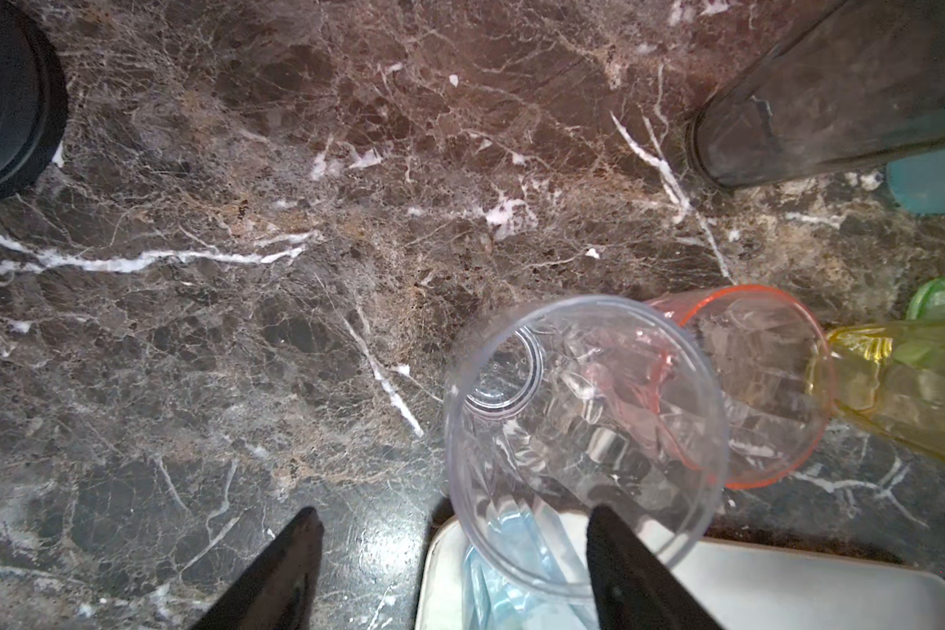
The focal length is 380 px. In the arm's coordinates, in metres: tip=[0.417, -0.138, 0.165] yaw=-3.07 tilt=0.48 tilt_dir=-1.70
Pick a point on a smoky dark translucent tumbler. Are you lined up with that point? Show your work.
Smoky dark translucent tumbler: pixel (880, 85)
Spot straight below the gripper: (422, 398)
Offset right in the picture ≈ 0.170 m
Offset up in the picture ≈ 0.131 m
Picture right, in the arm's axes = (cos(yaw), sin(yaw)) = (cos(-3.07), sin(-3.07)) = (-0.997, -0.072)
Picture up, in the arm's axes = (-sin(yaw), cos(yaw)) = (0.072, -0.997)
Move = offset right * picture right + offset up * picture up = 0.170 * (-0.997, -0.072) + 0.131 * (0.072, -0.997) = (-0.160, -0.143) m
New position = tip + move = (0.417, -0.138) + (-0.160, -0.143) = (0.257, -0.281) m
Distance to move = sqrt((-0.160)^2 + (-0.143)^2) = 0.215 m
Lined up (within 0.02 m)? 0.215 >= 0.02, so no
